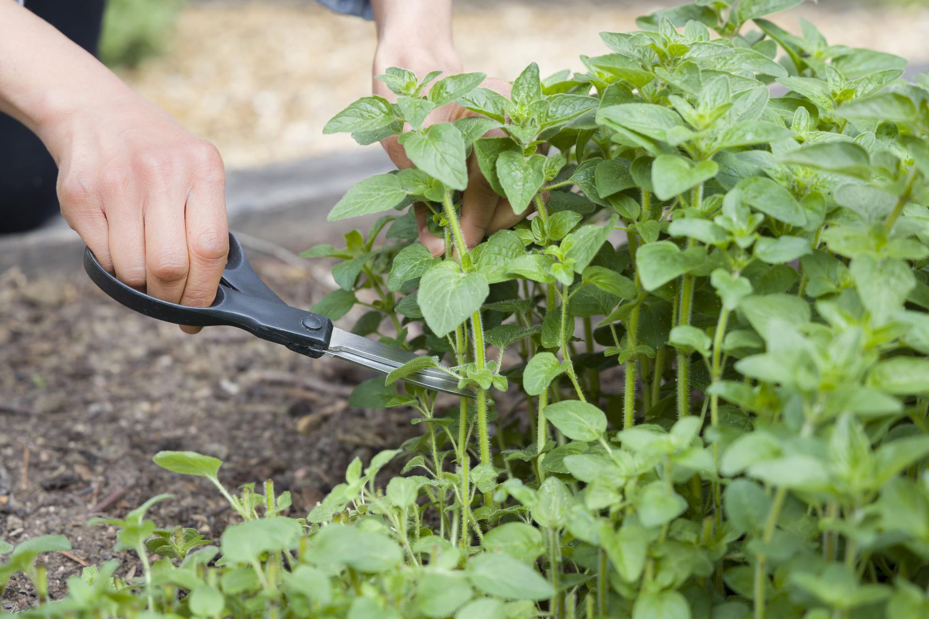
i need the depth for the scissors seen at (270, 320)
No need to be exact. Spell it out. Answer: Twenty-two inches
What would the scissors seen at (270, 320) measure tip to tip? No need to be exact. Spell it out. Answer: Eight inches
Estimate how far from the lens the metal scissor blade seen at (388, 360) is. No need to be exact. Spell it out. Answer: Twenty-two inches
